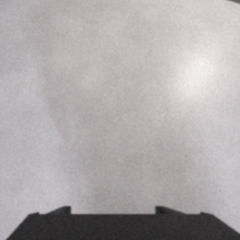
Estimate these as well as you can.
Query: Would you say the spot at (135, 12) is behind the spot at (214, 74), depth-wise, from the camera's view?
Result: Yes.
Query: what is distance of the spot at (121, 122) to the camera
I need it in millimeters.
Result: About 233 mm.
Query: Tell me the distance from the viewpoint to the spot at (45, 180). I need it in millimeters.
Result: About 199 mm.
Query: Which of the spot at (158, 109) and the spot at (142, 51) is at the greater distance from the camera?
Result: The spot at (142, 51).
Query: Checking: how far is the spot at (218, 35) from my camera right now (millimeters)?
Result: About 297 mm.
